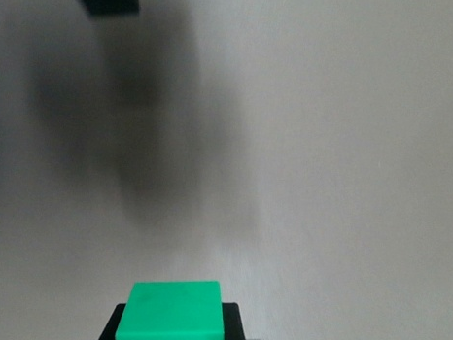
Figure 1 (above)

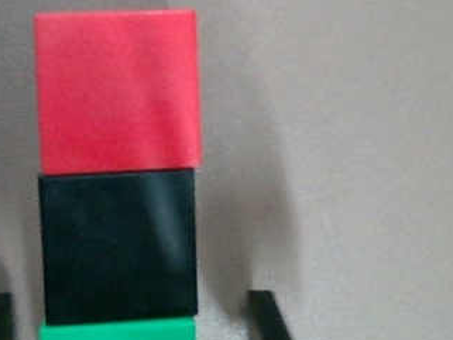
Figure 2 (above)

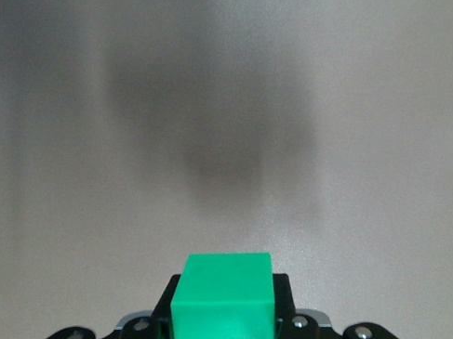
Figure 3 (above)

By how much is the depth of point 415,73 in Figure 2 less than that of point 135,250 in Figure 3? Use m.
0.09 metres
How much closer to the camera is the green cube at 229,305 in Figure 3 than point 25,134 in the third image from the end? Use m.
0.13 metres
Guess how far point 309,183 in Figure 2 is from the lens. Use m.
0.16 metres
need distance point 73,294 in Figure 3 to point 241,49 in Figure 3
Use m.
0.21 metres
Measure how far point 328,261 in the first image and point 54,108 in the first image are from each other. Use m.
0.21 metres
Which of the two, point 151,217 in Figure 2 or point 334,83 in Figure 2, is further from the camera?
Point 334,83 in Figure 2
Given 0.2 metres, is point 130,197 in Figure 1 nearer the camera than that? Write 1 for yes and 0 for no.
0
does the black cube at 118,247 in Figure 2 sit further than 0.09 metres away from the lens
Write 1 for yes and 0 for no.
1
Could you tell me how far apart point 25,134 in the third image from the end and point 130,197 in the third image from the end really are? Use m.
0.08 metres
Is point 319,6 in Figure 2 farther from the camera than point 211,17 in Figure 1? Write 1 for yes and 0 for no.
0
